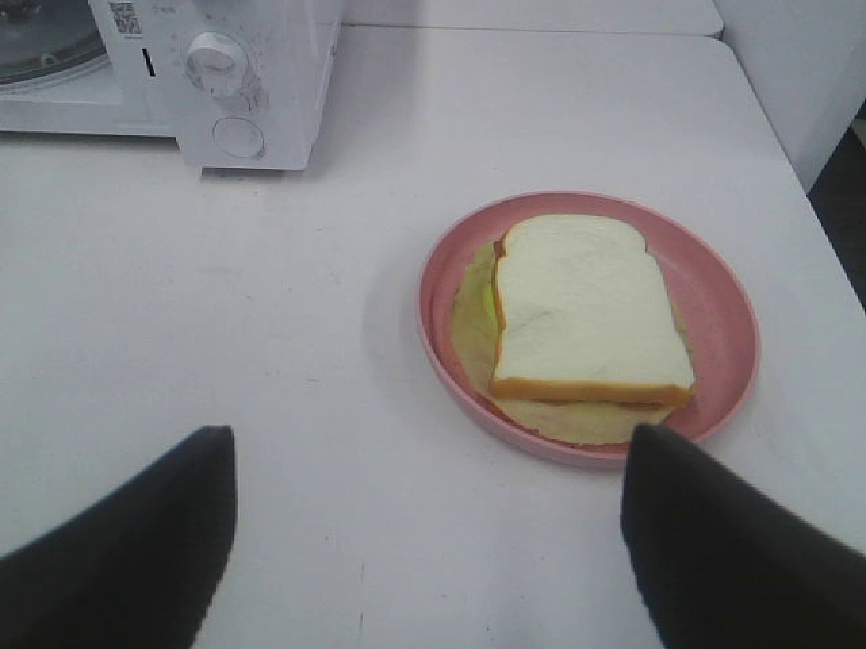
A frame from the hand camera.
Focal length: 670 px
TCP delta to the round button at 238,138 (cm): 13.3 to the left; 0.5 up; 40.6 forward
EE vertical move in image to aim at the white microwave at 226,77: up
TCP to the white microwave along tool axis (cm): 36.1
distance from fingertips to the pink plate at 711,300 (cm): 38.1
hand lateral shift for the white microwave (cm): 12.5 to the left
